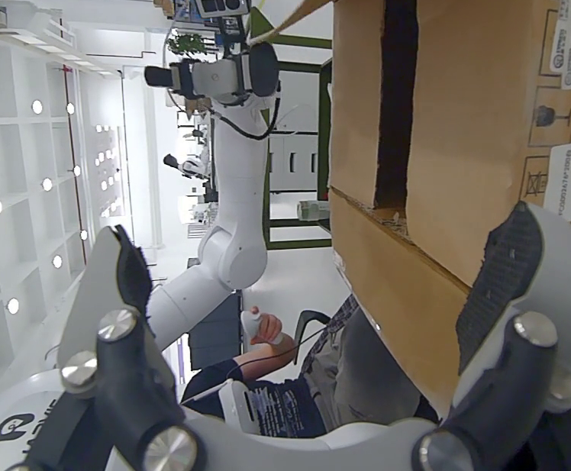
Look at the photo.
Quick one: depth of the box located at 482,71 in centimetres?
=> 20.6 centimetres or so.
Quick one: depth of pixel 437,250 in centimetres?
=> 27.8 centimetres or so.
Quick one: depth of pixel 91,440 in centimetres?
=> 7.9 centimetres or so.
Quick one: depth of pixel 520,21 in centimetres?
=> 17.1 centimetres or so.
Quick one: depth of pixel 137,181 in centimetres?
=> 716.0 centimetres or so.
Quick one: depth of pixel 368,359 in centimetres?
=> 84.2 centimetres or so.
From this vantage point, how far off is pixel 569,351 in centimetres?
=> About 7.3 centimetres.
